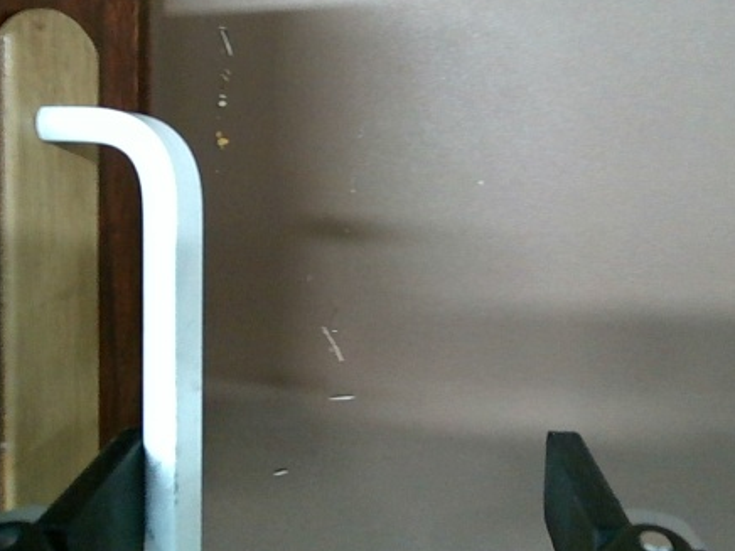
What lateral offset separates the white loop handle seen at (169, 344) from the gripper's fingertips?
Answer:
1.5 inches to the left
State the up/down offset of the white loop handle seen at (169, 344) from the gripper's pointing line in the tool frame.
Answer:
1.3 inches up
